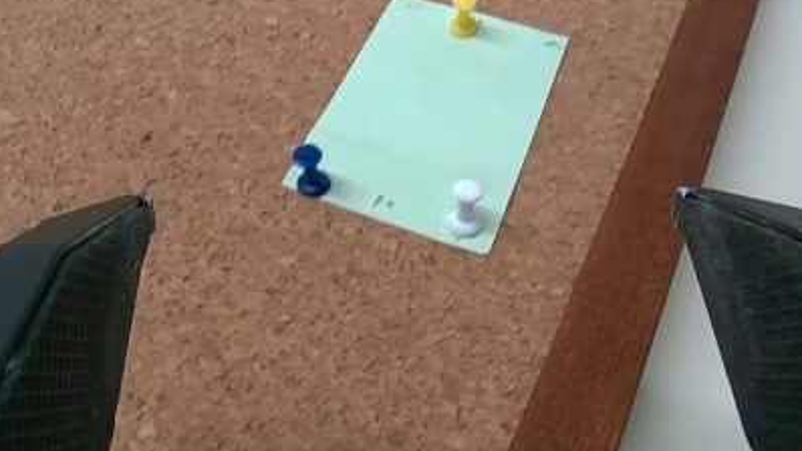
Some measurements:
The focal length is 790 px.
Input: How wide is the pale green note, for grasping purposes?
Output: Approximately 0.051 m.
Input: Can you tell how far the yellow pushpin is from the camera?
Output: Approximately 0.213 m.
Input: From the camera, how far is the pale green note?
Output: Approximately 0.199 m.
